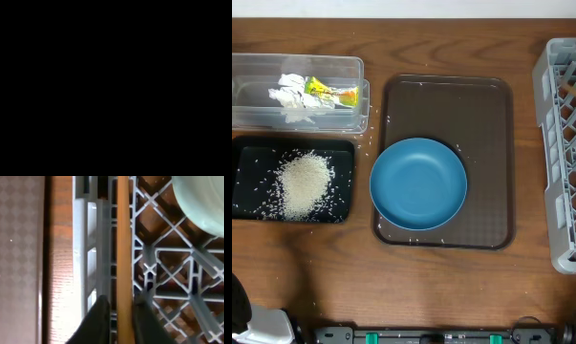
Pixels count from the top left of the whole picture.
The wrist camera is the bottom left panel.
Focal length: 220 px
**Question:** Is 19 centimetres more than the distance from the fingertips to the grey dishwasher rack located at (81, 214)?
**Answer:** Yes

